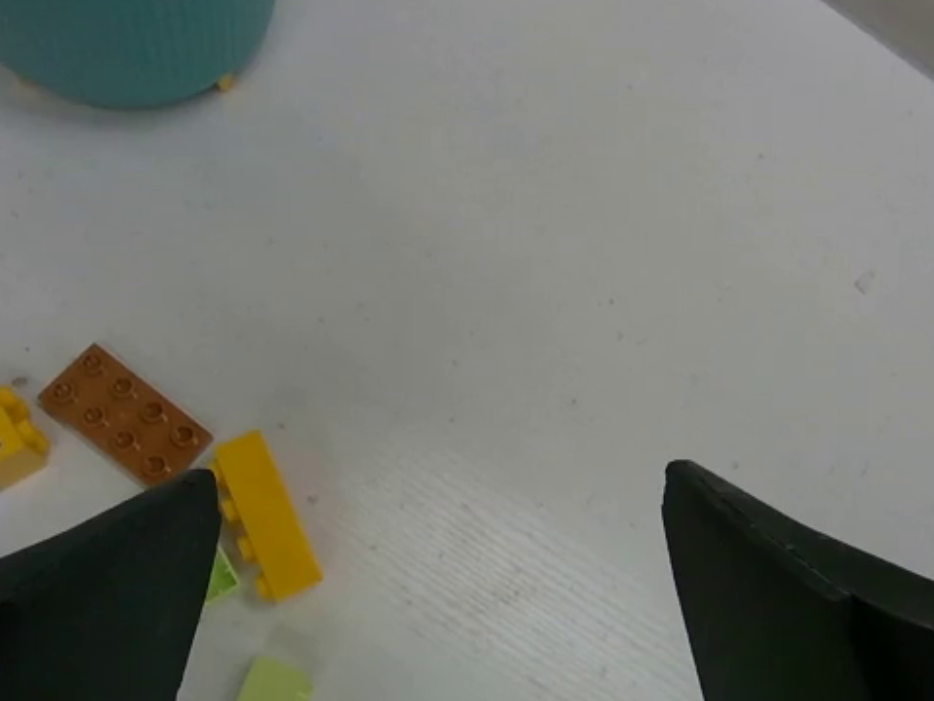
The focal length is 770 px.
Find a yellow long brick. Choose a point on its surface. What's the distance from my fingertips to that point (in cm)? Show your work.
Where the fingertips would meet: at (440, 481), depth ≈ 14.9 cm
Yellow long brick: at (265, 513), depth ≈ 29.0 cm
Forward = object depth - fingertip depth = 29.0 - 14.9 = 14.1 cm
Right of the fingertips ≈ -7.1 cm
Down from the fingertips ≈ 3.0 cm
Total distance = √(forward² + right² + down²) = √(14.1² + (-7.1)² + 3.0²) = 16.1 cm
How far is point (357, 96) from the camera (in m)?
0.396
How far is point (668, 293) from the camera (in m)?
0.401
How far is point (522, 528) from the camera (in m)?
0.343
